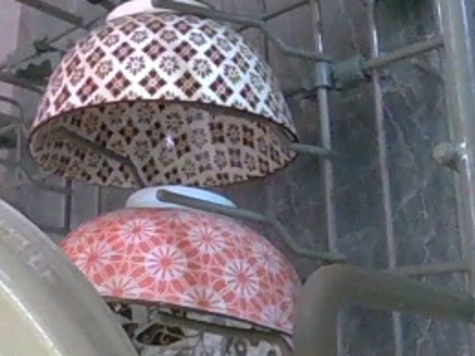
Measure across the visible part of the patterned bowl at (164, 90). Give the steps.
Actual span ≈ 9.2 cm
Edge pixels: (44, 93), (281, 93)
Apparent span = 281 − 44 = 237 px
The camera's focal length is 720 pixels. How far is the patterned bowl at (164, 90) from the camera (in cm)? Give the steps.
Distance = focal length × actual span ÷ apparent span = 720 × 9.2 ÷ 237 = 27.9 cm
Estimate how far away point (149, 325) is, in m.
0.331
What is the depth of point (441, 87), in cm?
31.5
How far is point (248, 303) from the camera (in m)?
0.233
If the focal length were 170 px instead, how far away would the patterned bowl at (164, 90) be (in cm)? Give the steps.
Distance = focal length × actual span ÷ apparent span = 170 × 9.2 ÷ 237 = 6.6 cm
